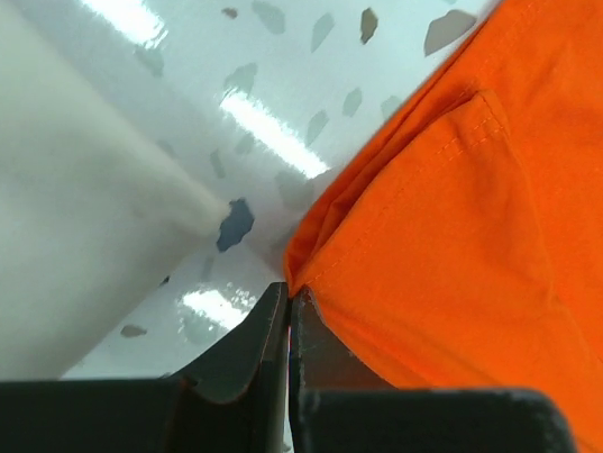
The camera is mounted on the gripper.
Depth estimate for the surface at (189, 272), please. Answer in m. Just the number. -> 0.169
Depth estimate for the surface at (222, 168), please. Answer in m. Just the number. -> 0.163
Depth estimate for the surface at (387, 129), please. Answer in m. Just the number. -> 0.178
Depth estimate for the surface at (126, 420), please. Answer in m. Just the number. -> 0.032
Depth estimate for the surface at (579, 65), please. Answer in m. Just the number. -> 0.197
Depth estimate for the surface at (99, 6), please. Answer in m. Just the number. -> 0.138
Is it more than 0.11 meters from the camera to the surface at (493, 16)? Yes or no? -> Yes.
Say how far the surface at (579, 65) is from the surface at (126, 420). Answer in m. Just the number. -> 0.235
